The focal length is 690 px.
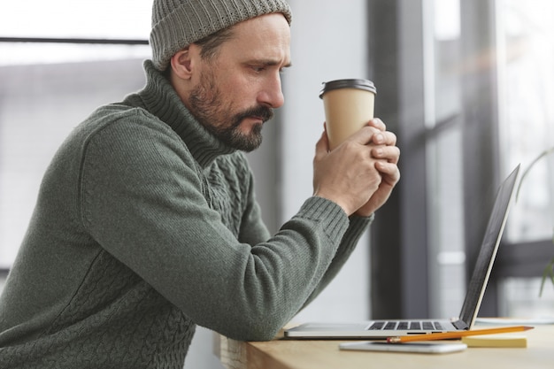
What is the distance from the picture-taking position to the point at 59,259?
3.44ft

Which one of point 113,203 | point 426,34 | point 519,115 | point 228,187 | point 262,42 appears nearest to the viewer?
point 113,203

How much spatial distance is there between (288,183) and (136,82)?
2.19ft

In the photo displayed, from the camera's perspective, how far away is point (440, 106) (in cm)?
235

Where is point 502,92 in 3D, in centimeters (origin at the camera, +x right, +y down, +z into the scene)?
(66, -27, 204)

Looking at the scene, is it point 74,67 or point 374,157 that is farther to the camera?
point 74,67

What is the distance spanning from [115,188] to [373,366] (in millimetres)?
462

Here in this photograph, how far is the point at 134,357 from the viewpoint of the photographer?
1014mm

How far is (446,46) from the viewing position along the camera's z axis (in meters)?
2.31

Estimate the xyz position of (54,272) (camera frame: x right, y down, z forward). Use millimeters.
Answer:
(-336, 132, 1049)

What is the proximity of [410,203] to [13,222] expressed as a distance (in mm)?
1363

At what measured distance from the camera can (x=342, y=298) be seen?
2.53 meters

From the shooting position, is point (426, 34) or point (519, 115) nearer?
point (519, 115)

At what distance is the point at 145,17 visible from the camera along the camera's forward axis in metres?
2.54

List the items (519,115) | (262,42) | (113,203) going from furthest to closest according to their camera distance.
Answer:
1. (519,115)
2. (262,42)
3. (113,203)

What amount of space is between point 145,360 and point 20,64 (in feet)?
5.69

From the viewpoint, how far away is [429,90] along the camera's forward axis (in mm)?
2400

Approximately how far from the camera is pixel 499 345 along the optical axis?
78 cm

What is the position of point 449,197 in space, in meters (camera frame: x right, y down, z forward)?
(0.56, 0.04, 2.28)

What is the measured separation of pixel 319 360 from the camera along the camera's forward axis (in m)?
0.70

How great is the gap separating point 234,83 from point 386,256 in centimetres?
140

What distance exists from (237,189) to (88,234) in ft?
1.40

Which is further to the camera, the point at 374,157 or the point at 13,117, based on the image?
the point at 13,117
